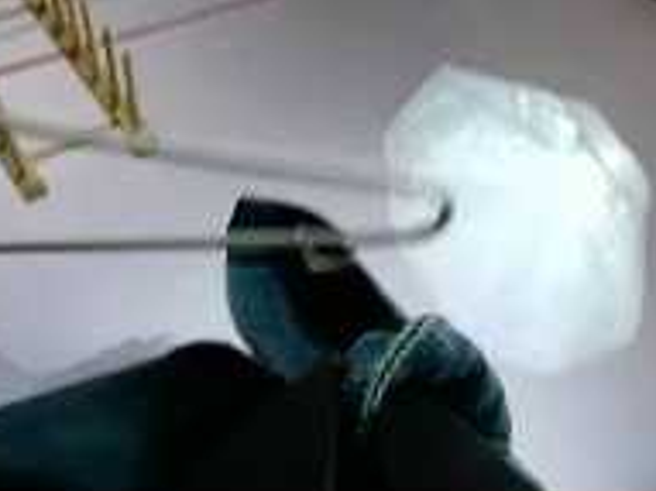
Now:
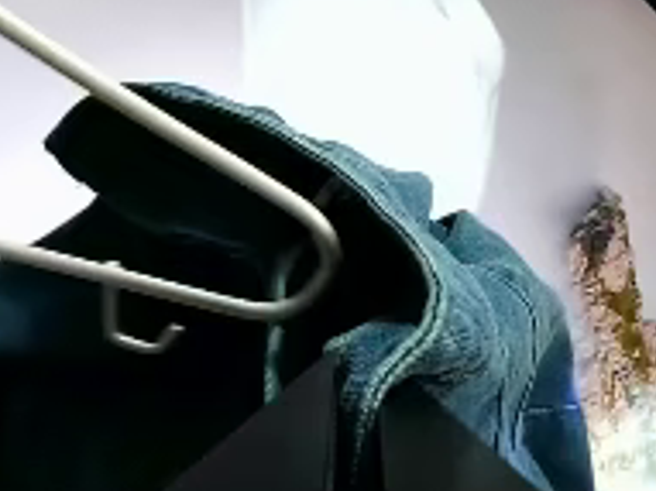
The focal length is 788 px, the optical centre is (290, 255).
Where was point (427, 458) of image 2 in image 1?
on the gripper
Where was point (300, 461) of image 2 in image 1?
on the gripper
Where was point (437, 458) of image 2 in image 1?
on the gripper
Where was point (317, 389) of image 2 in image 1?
on the gripper
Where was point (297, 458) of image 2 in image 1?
on the gripper
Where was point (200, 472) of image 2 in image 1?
on the gripper
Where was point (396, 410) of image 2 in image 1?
on the gripper
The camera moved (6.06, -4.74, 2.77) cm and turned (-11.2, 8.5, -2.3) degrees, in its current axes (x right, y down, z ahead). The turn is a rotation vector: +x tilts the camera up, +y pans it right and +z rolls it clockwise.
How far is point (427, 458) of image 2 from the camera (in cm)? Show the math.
Match in image 1: it moves with the camera, so can't triangulate
Estimated depth ~ 11.5 cm
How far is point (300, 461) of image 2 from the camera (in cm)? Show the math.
Match in image 1: it moves with the camera, so can't triangulate
Estimated depth ~ 11.4 cm
